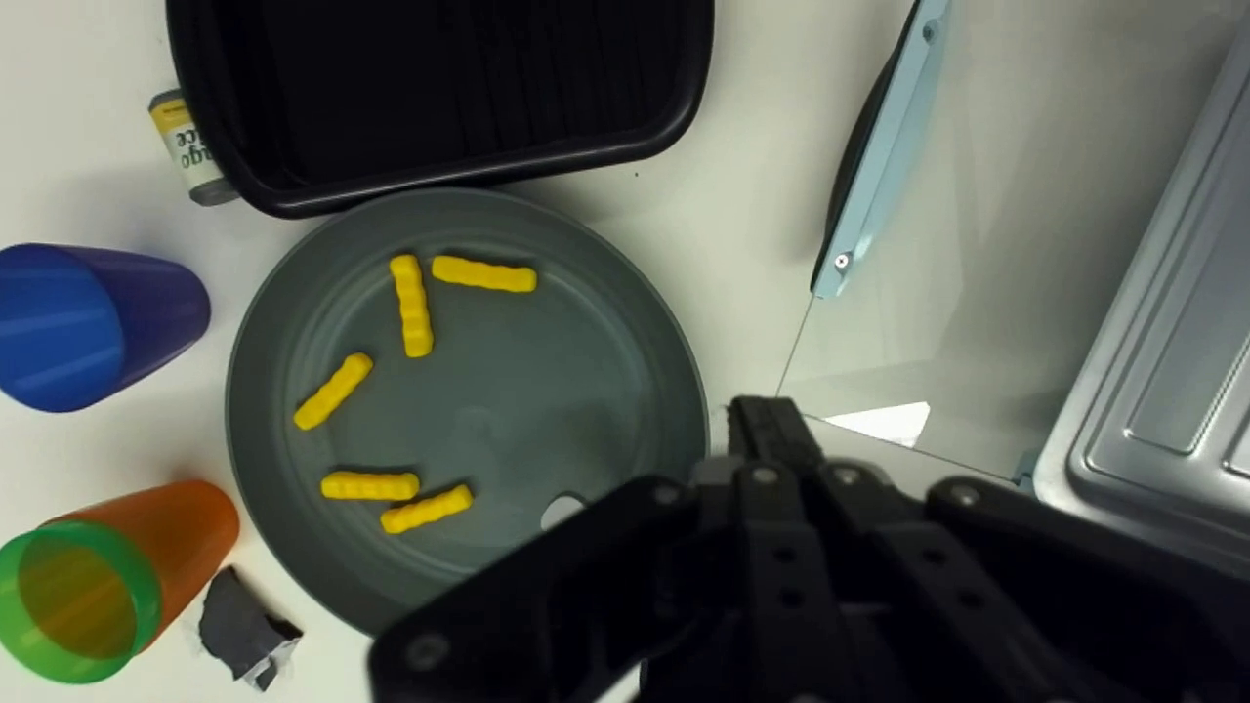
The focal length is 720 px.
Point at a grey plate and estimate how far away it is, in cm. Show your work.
Position in the image: (508, 391)
Edge pixels: (238, 487), (645, 278)
Span in pixels = sqrt((645 - 238)**2 + (487 - 278)**2) = 458 px
Real span ~ 24.5 cm
Distance = focal length * real span / span in pixels = 720 * 24.5 / 458 = 38.5 cm
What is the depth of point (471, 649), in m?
0.086
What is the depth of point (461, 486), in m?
0.397
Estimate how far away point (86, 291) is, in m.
0.381
